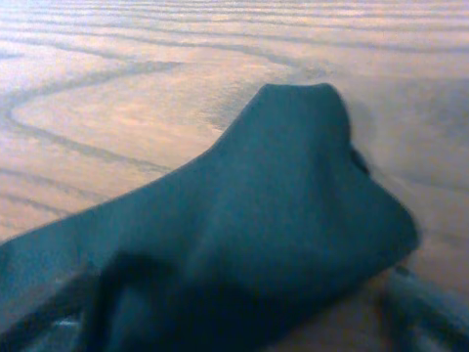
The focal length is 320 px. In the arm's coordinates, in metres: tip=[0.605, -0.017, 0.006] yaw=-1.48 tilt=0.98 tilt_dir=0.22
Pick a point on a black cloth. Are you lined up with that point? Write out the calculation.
Black cloth: at (231, 247)
Where the gripper would land if lowered vertically: (247, 299)
Error right in the image ~ -0.005 m
Error up in the image ~ 0.018 m
Image right, in the arm's axes = (cos(yaw), sin(yaw)) = (cos(-1.48), sin(-1.48)) = (0.091, -0.996)
Image up, in the arm's axes = (-sin(yaw), cos(yaw)) = (0.996, 0.091)
Move = error right * image right + error up * image up = -0.005 * (0.091, -0.996) + 0.018 * (0.996, 0.091) = (0.017, 0.007) m
Goal = tip + move = (0.605, -0.017) + (0.017, 0.007) = (0.622, -0.010) m
Distance to move = sqrt(0.017**2 + 0.007**2) = 0.018 m
Lined up (within 0.02 m)? 0.018 < 0.02, so yes
